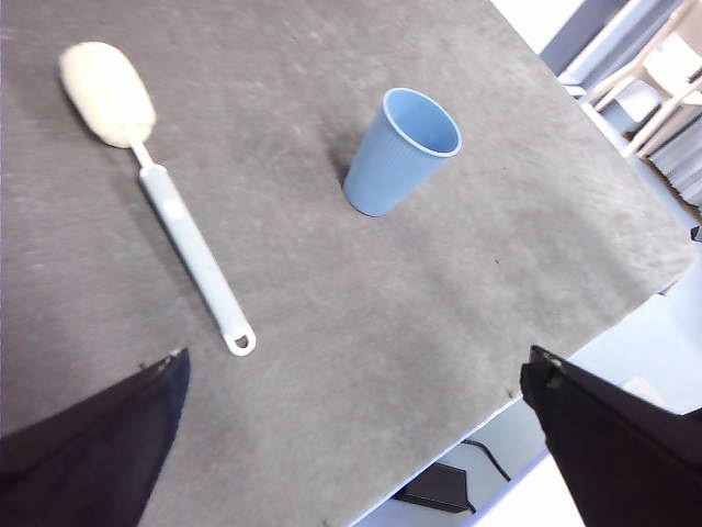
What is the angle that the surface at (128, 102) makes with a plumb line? about 57 deg
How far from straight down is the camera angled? about 44 deg
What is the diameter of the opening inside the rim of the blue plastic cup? about 8.0 cm
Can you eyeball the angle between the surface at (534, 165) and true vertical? about 90 deg
